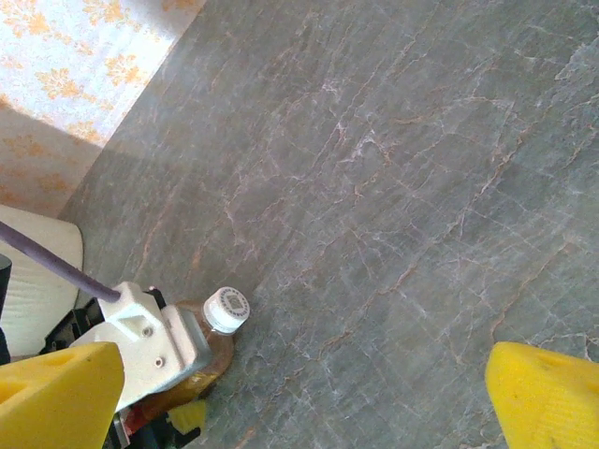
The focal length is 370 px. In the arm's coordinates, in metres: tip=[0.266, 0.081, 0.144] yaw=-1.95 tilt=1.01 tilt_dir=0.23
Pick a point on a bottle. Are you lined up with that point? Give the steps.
Bottle: pixel (217, 334)
Where the gripper would land if lowered straight down: (477, 348)
Offset right in the picture ~ -0.169 m
Offset up in the picture ~ 0.008 m
Picture right, in the arm's axes = (cos(yaw), sin(yaw)) = (cos(-1.95), sin(-1.95)) = (-0.370, -0.929)
Picture up, in the arm's axes = (-sin(yaw), cos(yaw)) = (0.929, -0.370)
Move = offset right * picture right + offset up * picture up = -0.169 * (-0.370, -0.929) + 0.008 * (0.929, -0.370) = (0.070, 0.154) m
New position = tip + move = (0.266, 0.081) + (0.070, 0.154) = (0.336, 0.235) m
Distance to move = sqrt(0.070**2 + 0.154**2) = 0.169 m
Lined up (within 0.02 m)? 0.169 >= 0.02, so no
